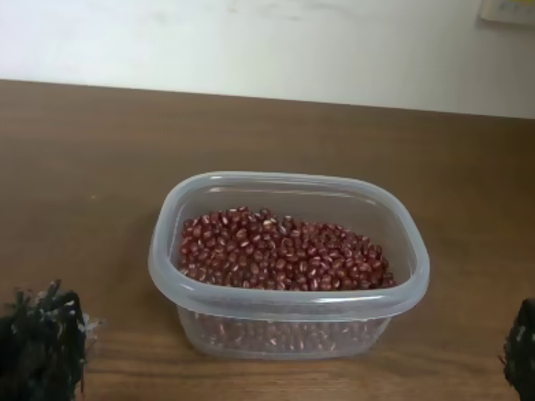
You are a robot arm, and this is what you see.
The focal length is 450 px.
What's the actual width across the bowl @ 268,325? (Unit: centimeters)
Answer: 15.5 centimeters
